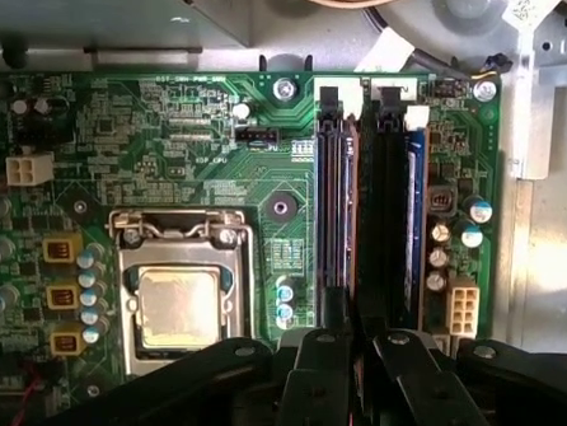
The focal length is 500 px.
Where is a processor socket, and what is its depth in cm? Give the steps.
Pixel: (183, 258)
Edges: (120, 293), (252, 278)
Size in the image = sqrt((252 - 120)^2 + (293 - 278)^2) = 133 px
Real size ≈ 5.0 cm
Distance from the camera = focal length * real size / size in the image = 500 * 5.0 / 133 = 18.8 cm
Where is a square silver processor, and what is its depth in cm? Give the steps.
Pixel: (181, 296)
Edges: (139, 307), (220, 307)
Size in the image = 220 - 139 = 81 px
Real size ≈ 3.1 cm
Distance from the camera = focal length * real size / size in the image = 500 * 3.1 / 81 = 19.1 cm
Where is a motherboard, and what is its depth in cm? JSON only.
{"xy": [107, 225], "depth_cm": 18.5}
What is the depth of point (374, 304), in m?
0.148
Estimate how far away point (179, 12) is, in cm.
10.4
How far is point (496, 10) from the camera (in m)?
0.189
